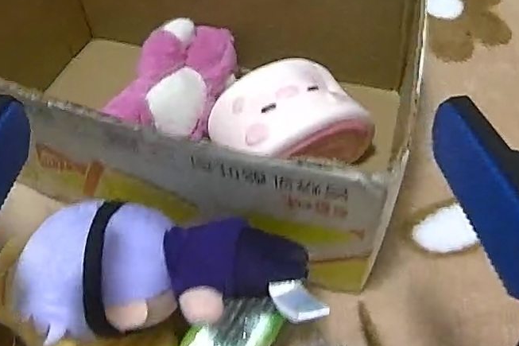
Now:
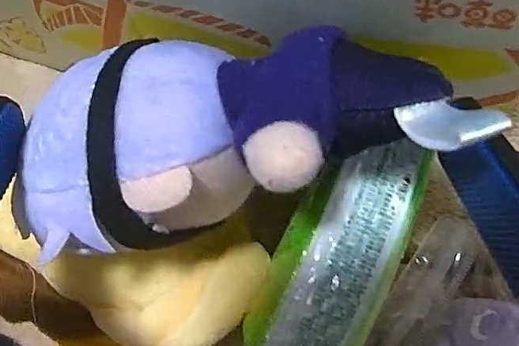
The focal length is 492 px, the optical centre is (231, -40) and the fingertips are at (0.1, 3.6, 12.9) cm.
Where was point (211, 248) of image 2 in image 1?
[145, 338]
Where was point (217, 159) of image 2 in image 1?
[162, 297]
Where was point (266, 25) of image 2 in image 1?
[194, 196]
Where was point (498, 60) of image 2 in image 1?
[344, 234]
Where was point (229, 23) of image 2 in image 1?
[170, 191]
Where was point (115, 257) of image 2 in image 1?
[91, 343]
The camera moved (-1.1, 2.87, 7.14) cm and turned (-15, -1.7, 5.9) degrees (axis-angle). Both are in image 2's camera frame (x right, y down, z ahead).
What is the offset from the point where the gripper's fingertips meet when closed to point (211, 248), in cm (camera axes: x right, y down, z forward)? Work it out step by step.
In image 1: (145, 338)
Lens distortion: too large to triangulate
Estimated depth ≈ 11.1 cm
Right of the camera ≈ -0.5 cm
Down from the camera ≈ 7.4 cm
From the fingertips = (right, down, depth) − fingertips = (-0.5, 7.4, 11.1) − (0.1, 3.6, 12.9) = (-0.6, 3.8, -1.8) cm
Between the fingers? no
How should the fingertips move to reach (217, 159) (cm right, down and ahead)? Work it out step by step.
In image 1: (162, 297)
Lens distortion: too large to triangulate
Estimated depth ≈ 9.7 cm
Right of the camera ≈ -0.3 cm
Down from the camera ≈ 4.2 cm
From the fingertips = (right, down, depth) − fingertips = (-0.3, 4.2, 9.7) − (0.1, 3.6, 12.9) = (-0.4, 0.6, -3.2) cm
Between the fingers? maybe
